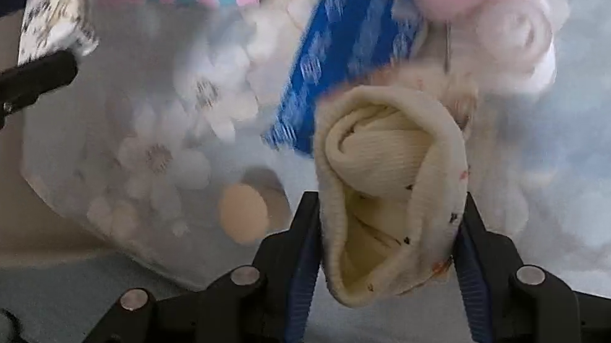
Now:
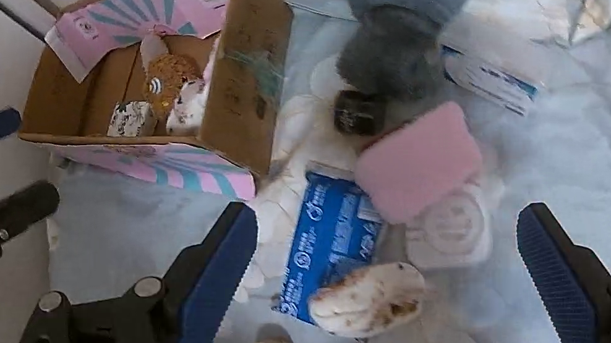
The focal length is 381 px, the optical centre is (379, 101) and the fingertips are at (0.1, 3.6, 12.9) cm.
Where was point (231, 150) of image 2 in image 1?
out of view
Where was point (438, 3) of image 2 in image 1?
out of view
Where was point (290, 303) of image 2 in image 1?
[287, 126]
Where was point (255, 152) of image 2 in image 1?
out of view
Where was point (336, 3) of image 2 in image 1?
out of view
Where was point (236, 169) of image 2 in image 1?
out of view
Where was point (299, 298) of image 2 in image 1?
[301, 117]
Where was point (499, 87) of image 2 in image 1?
out of view
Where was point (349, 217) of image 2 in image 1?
[378, 14]
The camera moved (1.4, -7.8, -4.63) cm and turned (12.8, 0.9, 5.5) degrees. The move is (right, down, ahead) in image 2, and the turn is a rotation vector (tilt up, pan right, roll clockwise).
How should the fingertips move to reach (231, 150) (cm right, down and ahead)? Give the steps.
Same point in image 1: out of view, so can't triangulate
Depth by eye ≈ 25.2 cm
Right of the camera ≈ -10.4 cm
Down from the camera ≈ 3.5 cm
Offset = (right, down, depth) - fingertips = (-10.4, 3.5, 25.2) - (0.1, 3.6, 12.9) = (-10.5, -0.1, 12.3) cm
Would the fingertips close on that exact spot? no
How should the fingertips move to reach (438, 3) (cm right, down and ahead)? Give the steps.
Same point in image 1: out of view, so can't triangulate
Depth by eye ≈ 26.3 cm
Right of the camera ≈ 4.2 cm
Down from the camera ≈ -7.0 cm
Offset = (right, down, depth) - fingertips = (4.2, -7.0, 26.3) - (0.1, 3.6, 12.9) = (4.1, -10.6, 13.4) cm
Would the fingertips close on that exact spot? no
